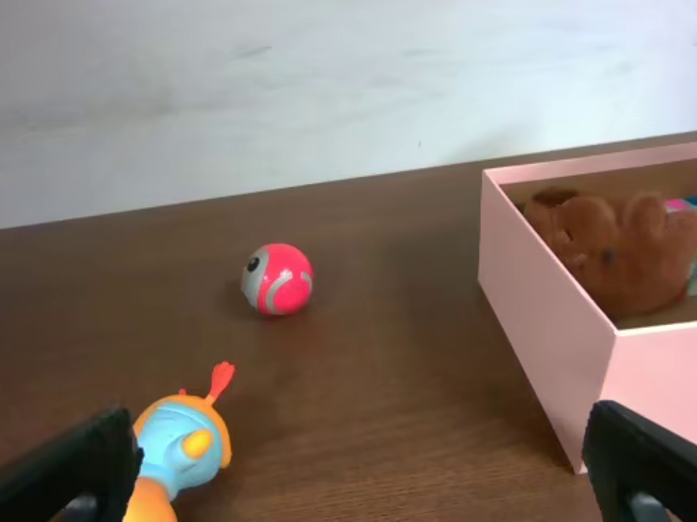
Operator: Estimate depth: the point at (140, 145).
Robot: It's about 23.1 inches away.
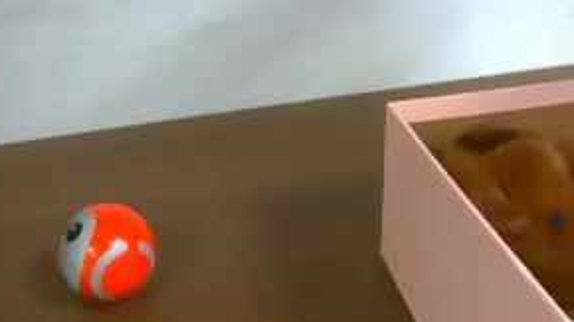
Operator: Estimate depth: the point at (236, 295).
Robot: It's about 15.3 inches away.
